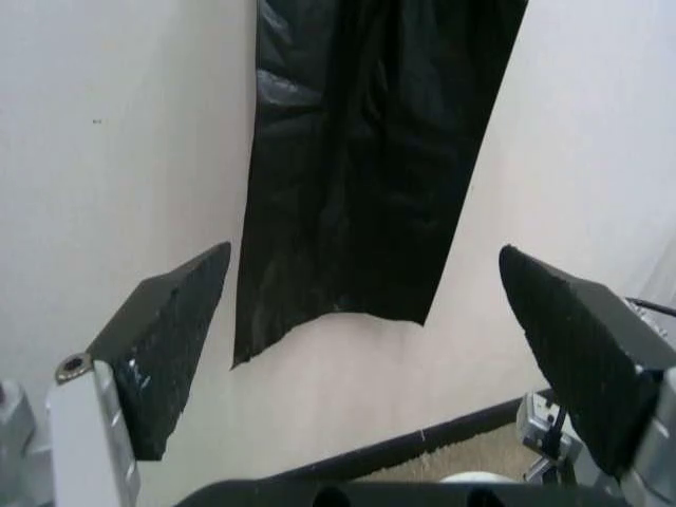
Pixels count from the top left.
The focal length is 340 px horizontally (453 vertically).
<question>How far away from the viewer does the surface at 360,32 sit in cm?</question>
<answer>36.7 centimeters</answer>
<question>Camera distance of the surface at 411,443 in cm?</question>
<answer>71.3 centimeters</answer>
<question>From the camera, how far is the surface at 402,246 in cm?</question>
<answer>47.9 centimeters</answer>
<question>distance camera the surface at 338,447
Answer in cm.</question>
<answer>63.8 centimeters</answer>
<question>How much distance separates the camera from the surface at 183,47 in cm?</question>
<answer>34.2 centimeters</answer>
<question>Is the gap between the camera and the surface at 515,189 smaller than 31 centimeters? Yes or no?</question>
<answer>no</answer>
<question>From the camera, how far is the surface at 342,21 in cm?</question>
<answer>32.7 centimeters</answer>
